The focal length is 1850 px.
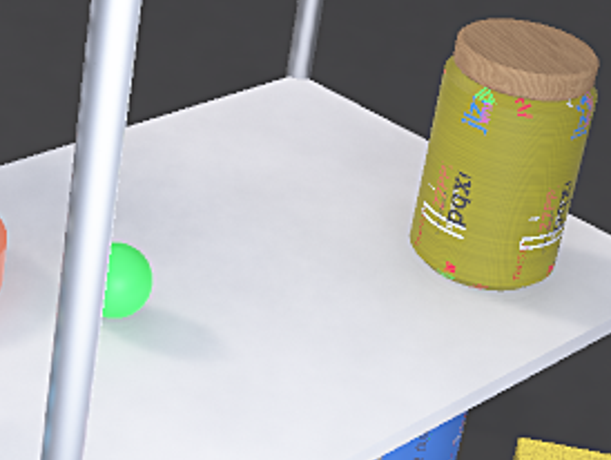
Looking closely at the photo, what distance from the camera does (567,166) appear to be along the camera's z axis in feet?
3.21

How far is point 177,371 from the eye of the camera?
0.89 m

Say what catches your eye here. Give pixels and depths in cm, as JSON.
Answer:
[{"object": "jar", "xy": [505, 152], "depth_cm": 96.2}]

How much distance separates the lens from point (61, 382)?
2.168 ft

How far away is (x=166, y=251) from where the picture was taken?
98.8 centimetres

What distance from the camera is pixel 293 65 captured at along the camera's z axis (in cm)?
120.9

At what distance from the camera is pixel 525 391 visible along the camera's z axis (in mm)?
1519

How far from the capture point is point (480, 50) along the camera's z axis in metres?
0.96

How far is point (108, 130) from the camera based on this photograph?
2.009ft
